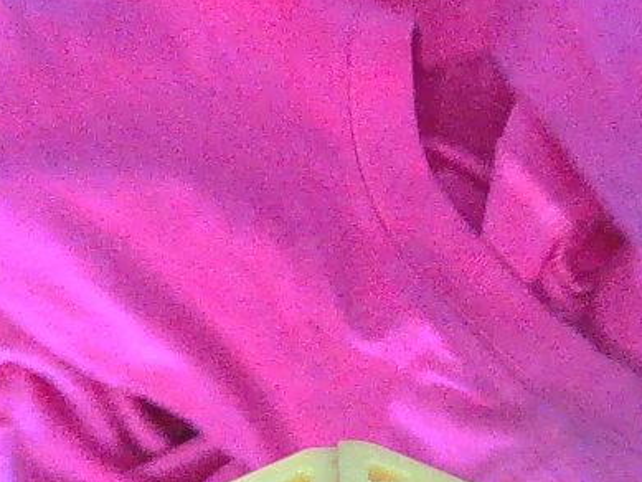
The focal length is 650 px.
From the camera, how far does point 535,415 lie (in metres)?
0.154

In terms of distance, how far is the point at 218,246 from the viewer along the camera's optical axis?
0.185 meters

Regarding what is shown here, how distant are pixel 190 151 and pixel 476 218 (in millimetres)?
88

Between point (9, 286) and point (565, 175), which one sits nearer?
point (565, 175)

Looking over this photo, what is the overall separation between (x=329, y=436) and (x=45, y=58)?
149mm

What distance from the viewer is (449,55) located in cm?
21.8

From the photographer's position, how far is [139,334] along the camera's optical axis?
182 millimetres

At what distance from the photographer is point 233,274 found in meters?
0.184

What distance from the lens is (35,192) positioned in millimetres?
187

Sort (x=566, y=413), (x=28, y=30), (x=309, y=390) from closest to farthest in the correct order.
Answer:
(x=566, y=413) < (x=309, y=390) < (x=28, y=30)

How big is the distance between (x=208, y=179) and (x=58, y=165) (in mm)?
45

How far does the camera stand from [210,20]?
0.217 meters

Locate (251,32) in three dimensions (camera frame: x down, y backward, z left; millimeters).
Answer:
(-69, -213, 23)

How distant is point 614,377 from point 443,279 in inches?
1.90

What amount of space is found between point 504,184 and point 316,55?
2.95 inches

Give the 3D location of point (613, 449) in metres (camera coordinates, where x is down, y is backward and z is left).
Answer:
(0.049, -0.150, -0.069)

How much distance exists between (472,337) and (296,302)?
4.9cm

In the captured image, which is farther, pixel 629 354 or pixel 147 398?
pixel 147 398

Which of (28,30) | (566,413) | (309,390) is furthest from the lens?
(28,30)

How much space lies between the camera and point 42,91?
206 mm

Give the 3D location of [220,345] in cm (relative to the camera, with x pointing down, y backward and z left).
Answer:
(3.0, -18.3, 2.8)

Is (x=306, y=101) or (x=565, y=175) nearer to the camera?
(x=565, y=175)

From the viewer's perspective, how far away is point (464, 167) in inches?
7.85
